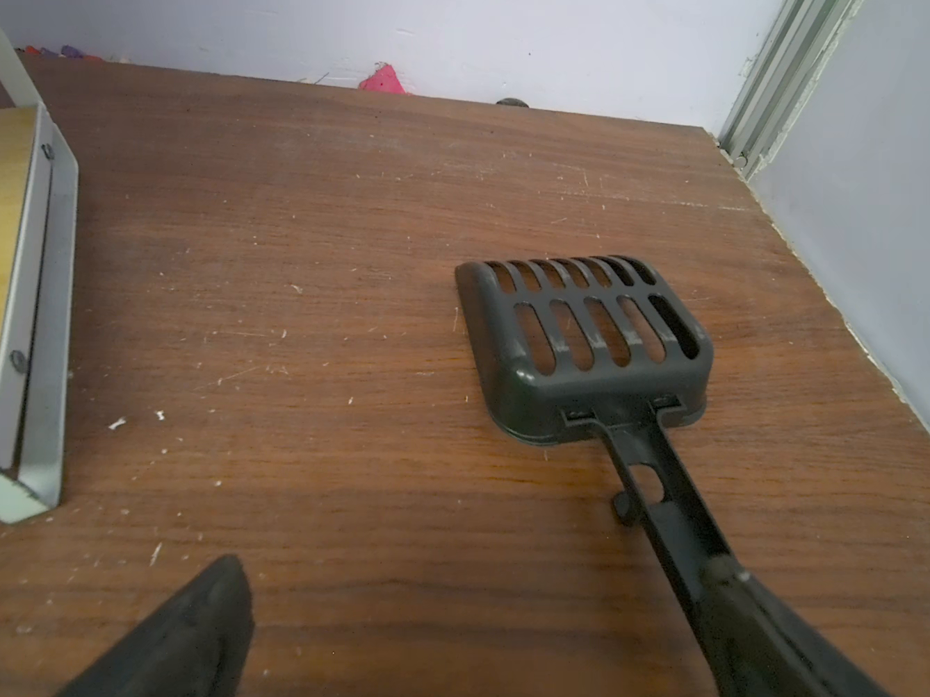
Tell me the sideways distance I'd have to cover to line up with the dark grey slotted plastic scoop at (586, 333). Answer in a sentence. It comes to 4.6 cm to the right.
how far do I still have to push forward to be even with the dark grey slotted plastic scoop at (586, 333)
Tell me briefly. 10.7 cm.
